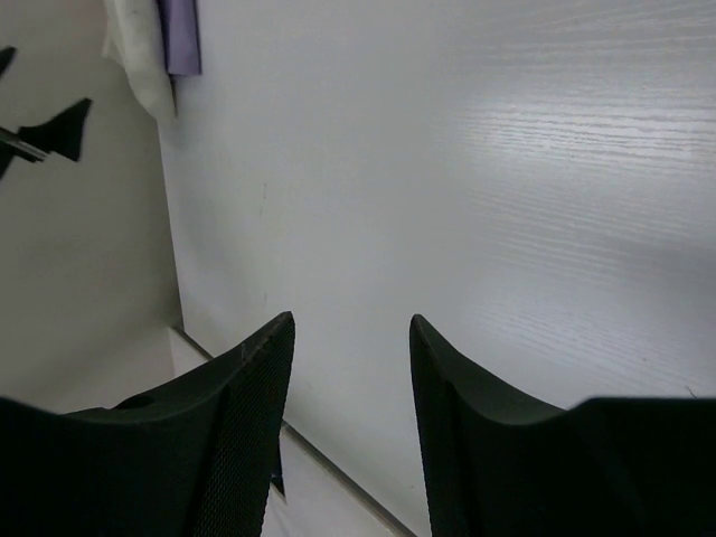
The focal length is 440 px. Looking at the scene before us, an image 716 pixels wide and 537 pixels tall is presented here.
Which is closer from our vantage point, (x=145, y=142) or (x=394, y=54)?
(x=394, y=54)

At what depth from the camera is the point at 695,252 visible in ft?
0.678

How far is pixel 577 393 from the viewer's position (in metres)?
0.265

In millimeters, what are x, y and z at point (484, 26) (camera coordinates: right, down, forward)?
(70, -143, 260)

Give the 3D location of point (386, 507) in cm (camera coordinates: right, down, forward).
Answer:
(1.9, 24.5, 44.2)

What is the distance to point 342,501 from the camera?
0.489 metres

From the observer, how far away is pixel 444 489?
7.9 centimetres

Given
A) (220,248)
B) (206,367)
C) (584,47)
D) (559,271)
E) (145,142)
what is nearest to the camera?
(206,367)

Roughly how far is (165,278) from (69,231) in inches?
6.90

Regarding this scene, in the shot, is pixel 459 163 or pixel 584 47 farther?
pixel 459 163

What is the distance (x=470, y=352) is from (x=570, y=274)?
98 mm

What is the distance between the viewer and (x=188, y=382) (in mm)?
88

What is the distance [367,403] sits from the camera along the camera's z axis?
0.428m

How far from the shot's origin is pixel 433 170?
0.309 meters

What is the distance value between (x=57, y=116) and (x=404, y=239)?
500mm

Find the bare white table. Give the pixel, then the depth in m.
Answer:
(471,169), 0.287 m

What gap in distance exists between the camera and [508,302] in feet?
0.945

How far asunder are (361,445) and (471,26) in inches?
15.23
